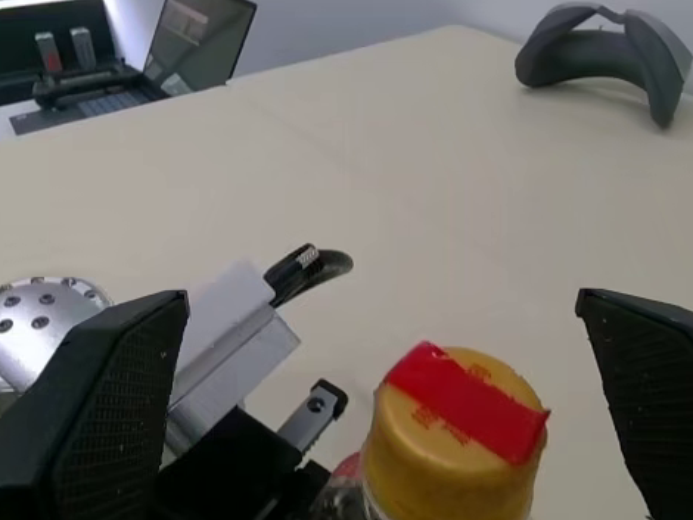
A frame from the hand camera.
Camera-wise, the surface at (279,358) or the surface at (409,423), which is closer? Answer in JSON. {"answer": "surface at (409,423)"}
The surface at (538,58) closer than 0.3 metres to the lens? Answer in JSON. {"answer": false}
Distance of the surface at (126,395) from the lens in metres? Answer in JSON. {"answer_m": 0.074}
